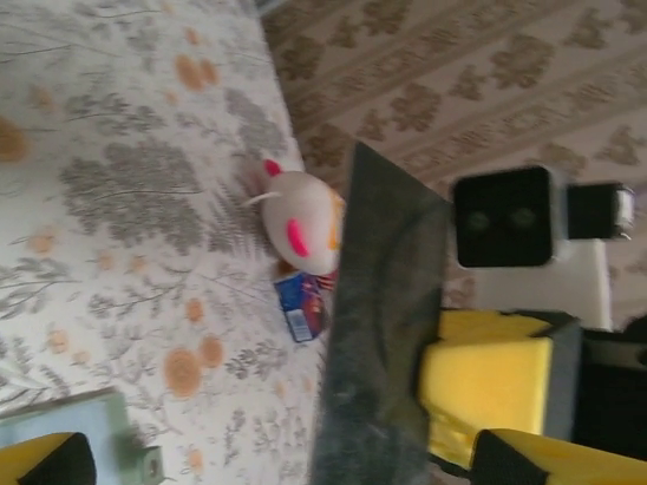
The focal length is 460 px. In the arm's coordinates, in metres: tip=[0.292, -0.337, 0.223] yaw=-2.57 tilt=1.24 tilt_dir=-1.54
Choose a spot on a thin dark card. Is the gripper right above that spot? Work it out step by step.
Thin dark card: at (383, 341)
Spot straight below the gripper: left of the image
Offset right in the image ≈ 0.021 m
Offset up in the image ≈ 0.028 m
Image right, in the arm's axes = (cos(yaw), sin(yaw)) = (cos(-2.57), sin(-2.57)) = (-0.841, -0.541)
Image up, in the arm's axes = (-sin(yaw), cos(yaw)) = (0.541, -0.841)
Move = offset right × image right + offset up × image up = 0.021 × (-0.841, -0.541) + 0.028 × (0.541, -0.841) = (-0.003, -0.035) m
Target = tip + move = (0.292, -0.337) + (-0.003, -0.035) = (0.289, -0.372) m
Distance to move = √((-0.003)² + (-0.035)²) = 0.035 m
Lined up (within 0.02 m)? 0.035 ≥ 0.02, so no
